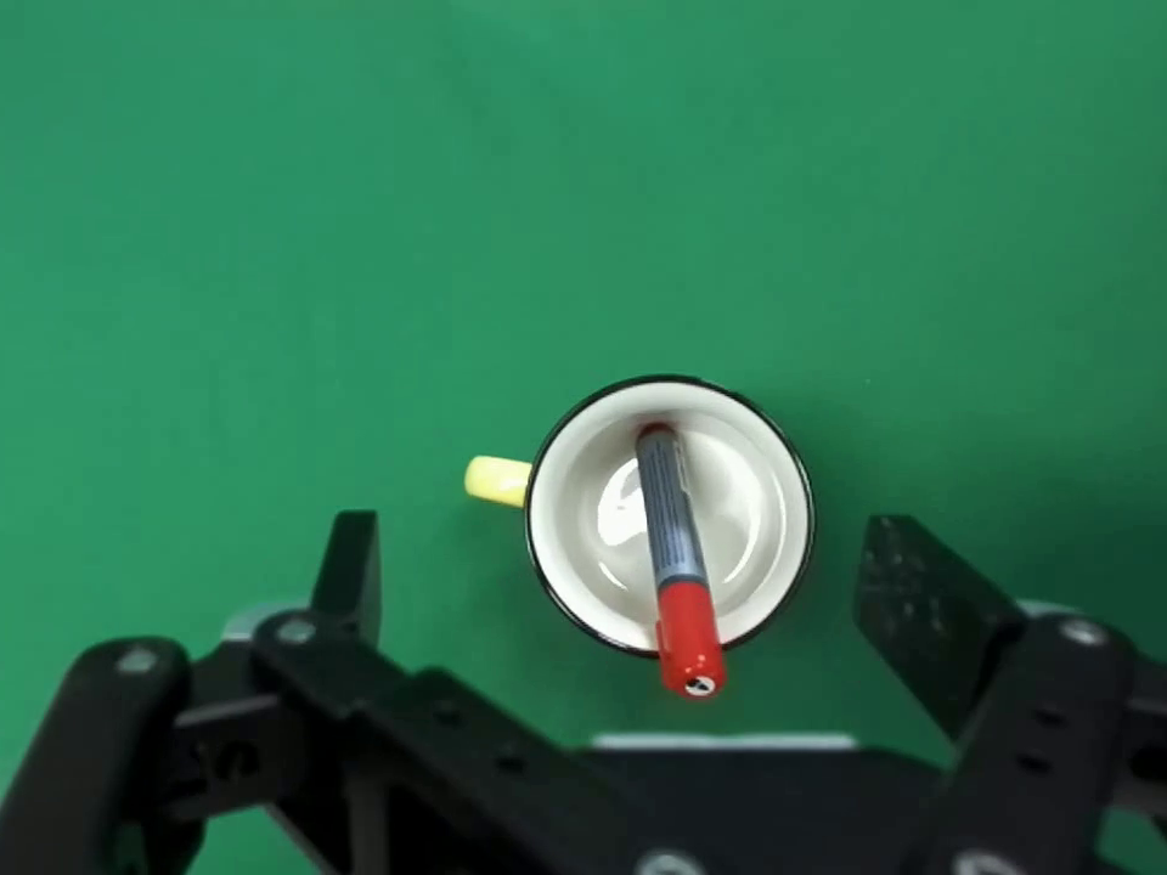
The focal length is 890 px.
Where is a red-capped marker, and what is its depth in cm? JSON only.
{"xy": [687, 617], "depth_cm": 28.1}
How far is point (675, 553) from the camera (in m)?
0.30
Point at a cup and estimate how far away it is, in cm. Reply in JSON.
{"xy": [574, 490], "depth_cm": 34.7}
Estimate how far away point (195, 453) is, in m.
0.45
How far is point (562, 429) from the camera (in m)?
0.31
